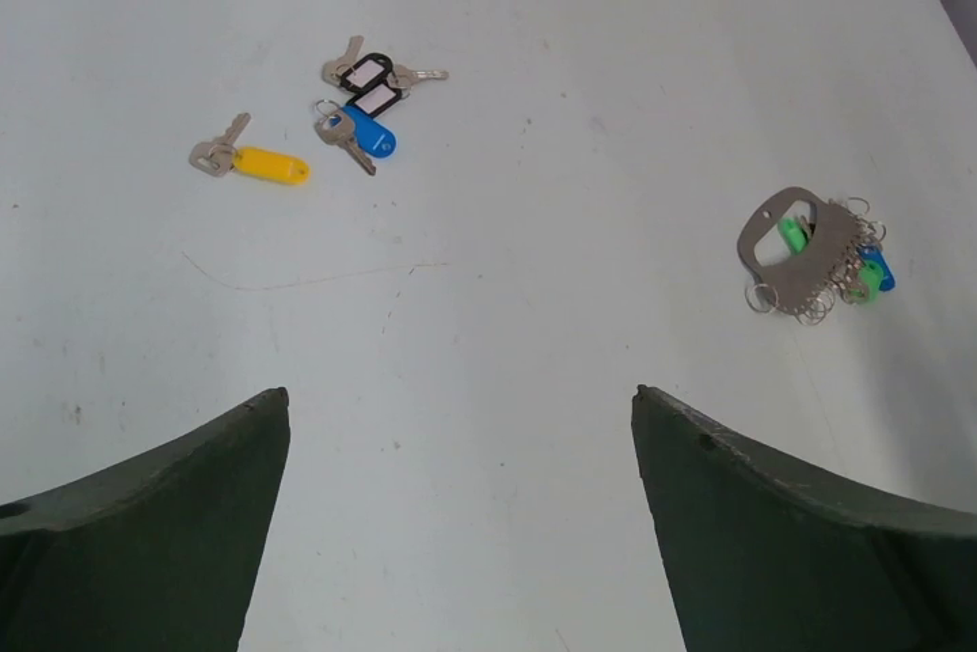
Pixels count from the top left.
As viewed by the camera, the blue-tagged key @ 372,135 sits, relative to the gripper fingers, on the left.
Decreasing the gripper's distance from the silver key @ 337,125 requires a lateral move to the left.
